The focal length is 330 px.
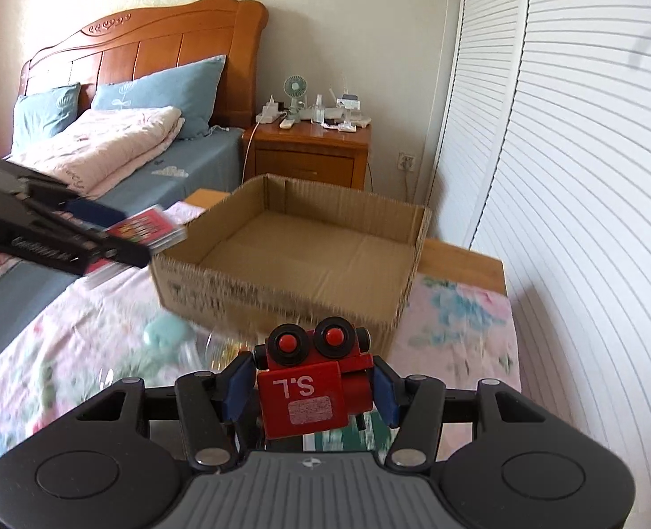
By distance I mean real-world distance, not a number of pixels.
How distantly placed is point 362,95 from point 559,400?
1.296 m

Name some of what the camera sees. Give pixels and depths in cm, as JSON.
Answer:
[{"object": "case", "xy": [146, 229], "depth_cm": 22.0}, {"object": "table", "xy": [461, 256], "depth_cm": 44.1}]

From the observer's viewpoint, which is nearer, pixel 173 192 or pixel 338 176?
pixel 173 192

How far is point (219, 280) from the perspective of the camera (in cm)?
25.6

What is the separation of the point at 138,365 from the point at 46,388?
107 mm

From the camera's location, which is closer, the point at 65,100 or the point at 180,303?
the point at 180,303

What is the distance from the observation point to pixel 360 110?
1.298 metres

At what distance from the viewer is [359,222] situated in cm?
43.9

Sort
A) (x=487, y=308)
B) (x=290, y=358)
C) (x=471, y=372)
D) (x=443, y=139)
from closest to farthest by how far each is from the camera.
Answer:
(x=290, y=358) < (x=471, y=372) < (x=487, y=308) < (x=443, y=139)

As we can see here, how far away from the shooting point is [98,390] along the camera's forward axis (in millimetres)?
229

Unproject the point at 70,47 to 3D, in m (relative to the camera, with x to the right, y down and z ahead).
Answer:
(-1.341, -1.212, 1.083)

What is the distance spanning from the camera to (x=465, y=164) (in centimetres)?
93.0

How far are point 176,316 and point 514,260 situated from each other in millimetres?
546

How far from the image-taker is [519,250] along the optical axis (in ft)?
1.703

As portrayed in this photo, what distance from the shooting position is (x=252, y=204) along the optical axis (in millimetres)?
441

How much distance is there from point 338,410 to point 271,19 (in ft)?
4.864

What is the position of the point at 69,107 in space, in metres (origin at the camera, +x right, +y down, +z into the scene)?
(-1.246, -0.811, 1.141)

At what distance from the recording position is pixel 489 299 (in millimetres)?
365
